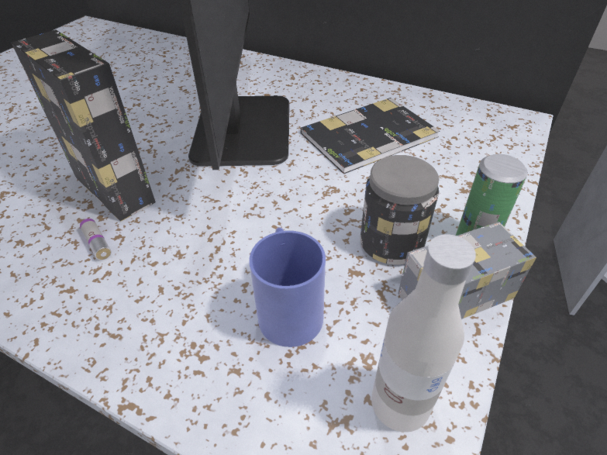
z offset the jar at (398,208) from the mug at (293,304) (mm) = 68
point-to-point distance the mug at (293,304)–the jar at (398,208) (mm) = 169
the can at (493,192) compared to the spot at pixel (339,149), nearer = can at (493,192)
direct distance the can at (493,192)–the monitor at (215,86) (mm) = 352
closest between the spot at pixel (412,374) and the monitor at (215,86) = spot at pixel (412,374)
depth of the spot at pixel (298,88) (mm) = 921
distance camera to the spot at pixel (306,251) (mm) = 486
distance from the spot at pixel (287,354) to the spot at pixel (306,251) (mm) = 117
